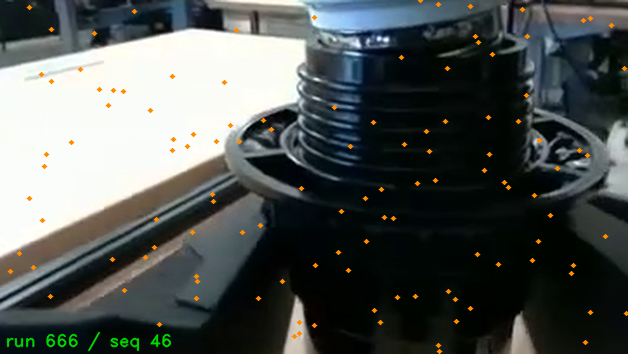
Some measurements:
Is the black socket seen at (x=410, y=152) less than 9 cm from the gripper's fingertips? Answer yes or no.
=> Yes.
